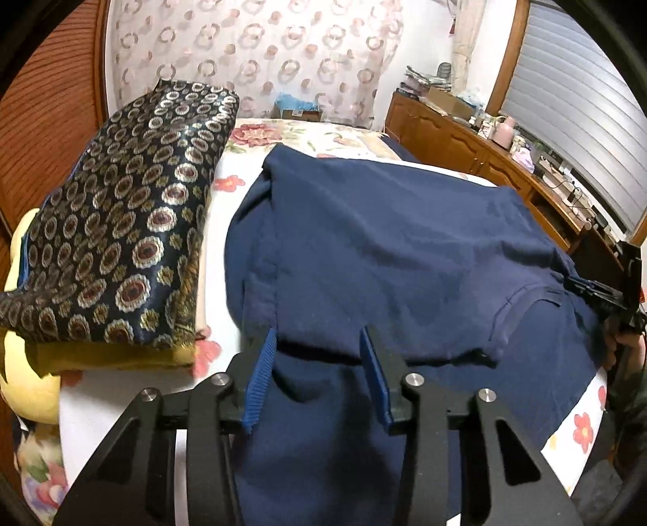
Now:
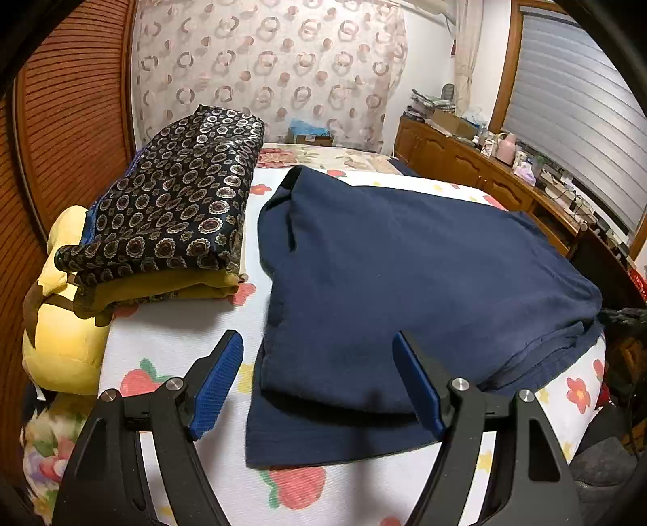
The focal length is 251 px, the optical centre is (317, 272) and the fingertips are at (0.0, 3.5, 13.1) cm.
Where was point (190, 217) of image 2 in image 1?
[109, 271]
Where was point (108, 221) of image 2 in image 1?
[38, 255]
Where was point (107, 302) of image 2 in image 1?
[49, 370]
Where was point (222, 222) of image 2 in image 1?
[150, 285]
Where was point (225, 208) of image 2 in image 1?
[156, 254]
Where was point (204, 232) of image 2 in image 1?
[124, 308]
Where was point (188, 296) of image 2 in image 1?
[136, 368]
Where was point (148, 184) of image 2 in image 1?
[78, 199]
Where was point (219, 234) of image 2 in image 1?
[146, 310]
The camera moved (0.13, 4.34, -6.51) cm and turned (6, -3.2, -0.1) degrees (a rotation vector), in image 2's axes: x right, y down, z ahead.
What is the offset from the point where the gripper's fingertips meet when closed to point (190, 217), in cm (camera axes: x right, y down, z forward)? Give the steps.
In image 1: (109, 271)
Lens distortion: significant, but it mostly cancels in the depth
With the camera's turn undone = (109, 271) rotated by (-6, 3.2, 0.1) degrees = (131, 297)
Shift in y = 297 - 217 = 80 px
Pixels from centre = 297 - 272 = 25 px
Depth = (focal length · move down - pixels from centre · move ahead) / shift = (251 · 4.34 - 25 · (-6.51)) / 80 = (1089.34 - (-162.75)) / 80 = 1252.09 / 80 = 15.7 cm
Right of the camera ≈ -9.0 cm
Down from the camera ≈ -3.8 cm
Offset = (right, down, depth) - fingertips = (-9.0, -3.8, 15.7) - (0.0, 3.5, 13.1) = (-9.0, -7.3, 2.6) cm
Would closing now pinch that exact spot? no
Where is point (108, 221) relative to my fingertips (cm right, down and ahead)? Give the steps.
In image 1: (38, 255)
Lens distortion: too large to triangulate
Depth by eye ≈ 16.3 cm
Right of the camera ≈ -18.8 cm
Down from the camera ≈ -4.6 cm
Offset = (right, down, depth) - fingertips = (-18.8, -4.6, 16.3) - (0.0, 3.5, 13.1) = (-18.8, -8.1, 3.2) cm
Would closing now pinch that exact spot? no
